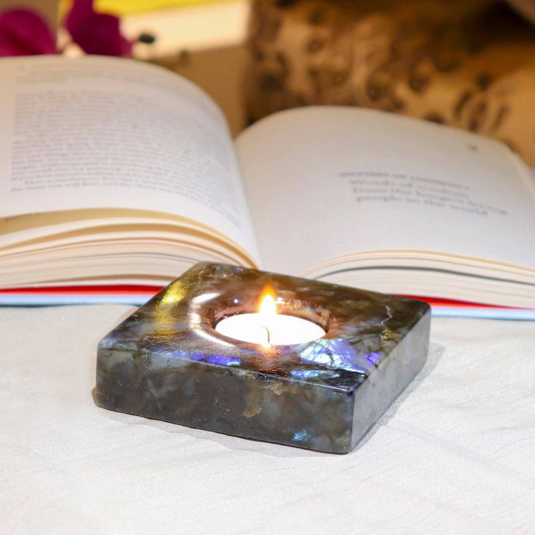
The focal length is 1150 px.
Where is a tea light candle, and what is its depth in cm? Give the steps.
Location: (269, 327)
Opposite edges: (217, 323), (324, 331)
Size in pixels = √((324 − 217)² + (331 − 323)²) = 107 px
True size ≈ 3.8 cm
Distance = focal length × true size / size in pixels = 1150 × 3.8 / 107 = 40.8 cm
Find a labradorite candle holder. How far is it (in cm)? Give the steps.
Location: (259, 375)
Opposite edges: (99, 359), (425, 359)
Size in pixels = 425 − 99 = 326 px
True size ≈ 10.6 cm
Distance = focal length × true size / size in pixels = 1150 × 10.6 / 326 = 37.4 cm
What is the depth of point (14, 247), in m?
0.469
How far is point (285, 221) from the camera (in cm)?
53.8
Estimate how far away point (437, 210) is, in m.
0.528
